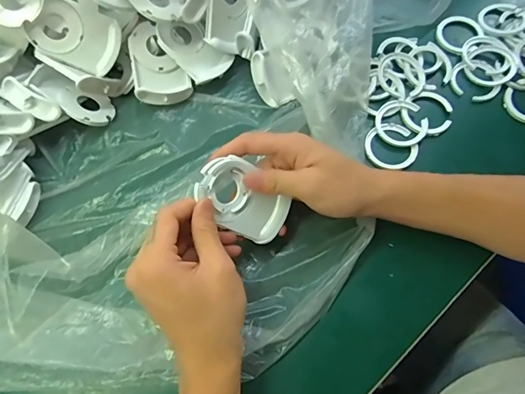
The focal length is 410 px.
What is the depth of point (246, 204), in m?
0.326
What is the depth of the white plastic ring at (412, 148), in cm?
40.6
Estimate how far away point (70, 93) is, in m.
0.403
